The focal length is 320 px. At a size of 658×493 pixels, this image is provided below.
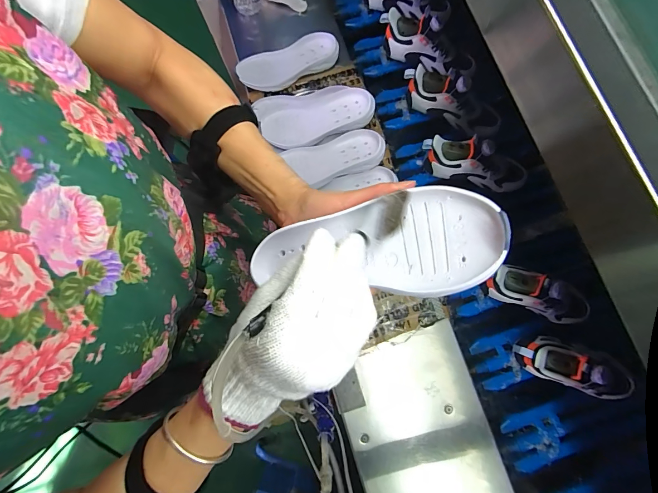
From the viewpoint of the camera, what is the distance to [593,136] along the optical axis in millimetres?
608

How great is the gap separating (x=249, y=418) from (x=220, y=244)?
215 mm

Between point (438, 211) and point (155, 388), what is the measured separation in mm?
350

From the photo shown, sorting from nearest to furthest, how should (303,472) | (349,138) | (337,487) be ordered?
1. (337,487)
2. (349,138)
3. (303,472)

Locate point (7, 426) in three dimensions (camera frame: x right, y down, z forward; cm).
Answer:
(-15.1, 8.5, 15.1)

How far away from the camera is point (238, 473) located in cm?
117.1

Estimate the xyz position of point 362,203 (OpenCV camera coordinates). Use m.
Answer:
(0.030, -0.037, 0.282)

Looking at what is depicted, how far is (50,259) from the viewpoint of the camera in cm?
15.5

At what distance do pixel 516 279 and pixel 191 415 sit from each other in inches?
20.90

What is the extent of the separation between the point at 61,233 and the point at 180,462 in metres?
0.20

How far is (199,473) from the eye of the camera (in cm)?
25.6

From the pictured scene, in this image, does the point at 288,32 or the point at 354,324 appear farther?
the point at 288,32

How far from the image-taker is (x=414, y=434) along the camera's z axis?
40.30 inches

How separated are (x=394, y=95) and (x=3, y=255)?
730 millimetres

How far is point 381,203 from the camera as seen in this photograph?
26.3 centimetres

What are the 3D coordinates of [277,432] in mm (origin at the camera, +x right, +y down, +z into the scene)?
(-193, 695, 1203)

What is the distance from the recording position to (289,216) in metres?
0.32

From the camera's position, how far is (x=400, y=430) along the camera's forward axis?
1.01m

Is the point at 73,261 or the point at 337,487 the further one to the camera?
the point at 337,487

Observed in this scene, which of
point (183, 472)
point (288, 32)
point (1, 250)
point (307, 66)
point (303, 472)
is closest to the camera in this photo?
point (1, 250)

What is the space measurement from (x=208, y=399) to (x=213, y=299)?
0.15 meters

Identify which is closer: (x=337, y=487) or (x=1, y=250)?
(x=1, y=250)

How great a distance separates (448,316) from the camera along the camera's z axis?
590mm
